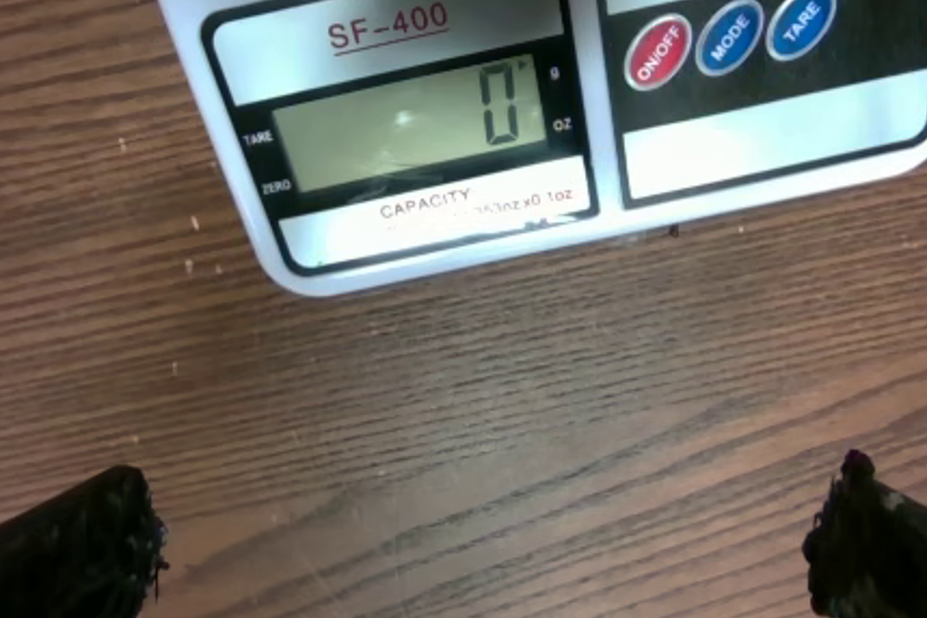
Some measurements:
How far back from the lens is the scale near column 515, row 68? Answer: 13.7 cm
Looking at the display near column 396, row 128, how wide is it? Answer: 1.8 cm
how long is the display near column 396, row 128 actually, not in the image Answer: 5.2 cm
